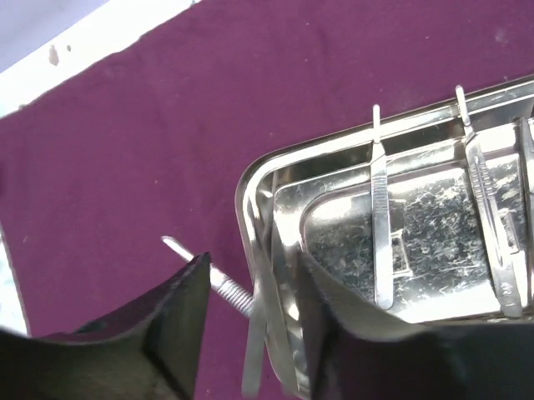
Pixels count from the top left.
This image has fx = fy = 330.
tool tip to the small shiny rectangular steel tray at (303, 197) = 8.0cm
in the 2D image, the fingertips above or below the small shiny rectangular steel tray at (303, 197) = Below
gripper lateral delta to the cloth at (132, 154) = Left 10.2cm
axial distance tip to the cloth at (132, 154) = 11.9cm
